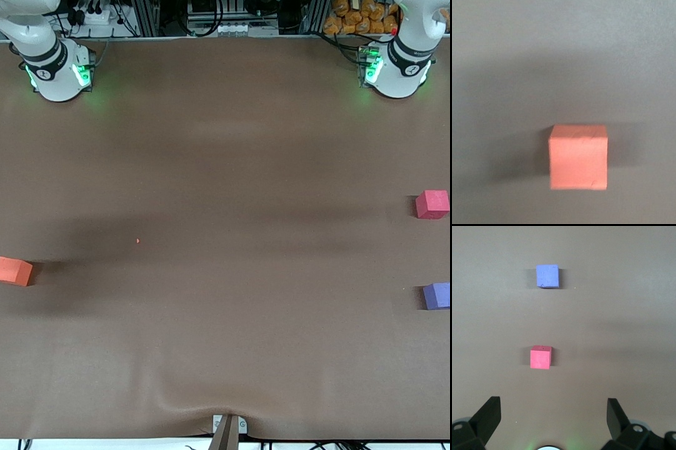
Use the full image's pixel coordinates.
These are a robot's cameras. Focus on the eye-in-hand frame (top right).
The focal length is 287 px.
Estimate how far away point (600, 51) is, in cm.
32.7
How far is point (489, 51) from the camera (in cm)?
32.7
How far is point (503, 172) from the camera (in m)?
0.381
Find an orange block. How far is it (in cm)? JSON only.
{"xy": [577, 158], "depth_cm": 30.9}
